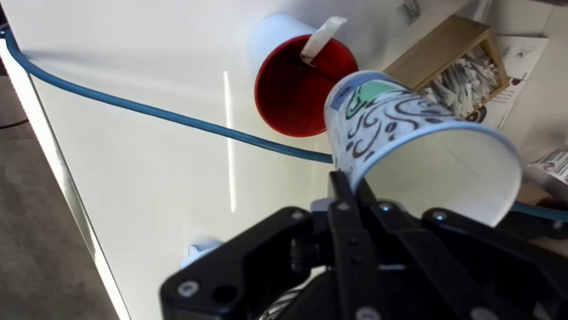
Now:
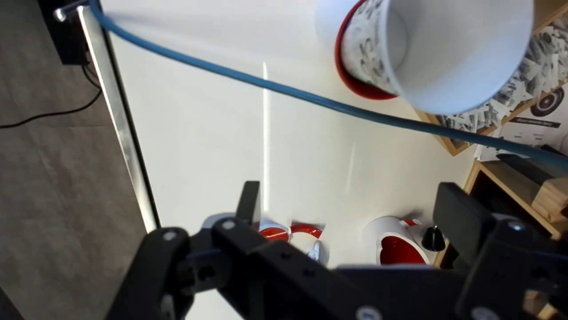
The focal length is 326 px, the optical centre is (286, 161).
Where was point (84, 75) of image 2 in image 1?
hidden
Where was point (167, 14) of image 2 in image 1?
[91, 51]
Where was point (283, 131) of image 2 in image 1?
[225, 156]
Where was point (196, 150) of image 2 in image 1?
[137, 179]
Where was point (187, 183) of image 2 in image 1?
[131, 212]
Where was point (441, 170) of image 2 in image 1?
hidden
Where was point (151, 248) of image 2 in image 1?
on the gripper
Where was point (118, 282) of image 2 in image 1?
[79, 298]
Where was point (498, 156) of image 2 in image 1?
hidden
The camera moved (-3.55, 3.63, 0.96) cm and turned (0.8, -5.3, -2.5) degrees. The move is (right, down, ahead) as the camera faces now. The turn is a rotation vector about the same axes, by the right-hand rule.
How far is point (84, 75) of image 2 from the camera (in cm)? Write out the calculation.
Match in image 1: hidden, so can't triangulate
Estimated depth ≈ 115.9 cm
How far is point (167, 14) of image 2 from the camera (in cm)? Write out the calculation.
Match in image 1: (91, 51)
Lens distortion: small
Without the rotation = (91, 51) rotated by (-0.8, 5.3, 2.5) degrees = (135, 54)
Disparity in y = 54 - 14 = 40 px
Pixels from centre = 54 - 161 = -107 px
Depth = (focal length * move down - pixels from centre * move ahead) / disparity = (326 * 3.63 - (-107) * 0.96) / 40 = (1183.38 - (-102.72)) / 40 = 1286.1 / 40 = 32.2 cm
